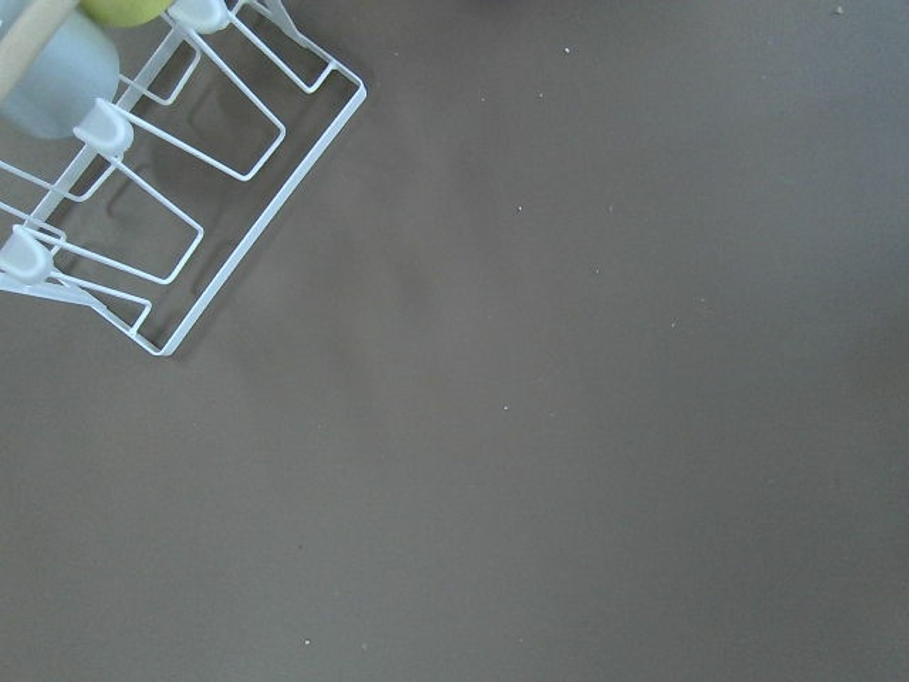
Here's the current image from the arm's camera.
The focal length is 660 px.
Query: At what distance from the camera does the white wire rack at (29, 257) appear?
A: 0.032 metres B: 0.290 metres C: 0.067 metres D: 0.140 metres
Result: B
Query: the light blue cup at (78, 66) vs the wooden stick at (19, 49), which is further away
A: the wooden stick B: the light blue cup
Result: B
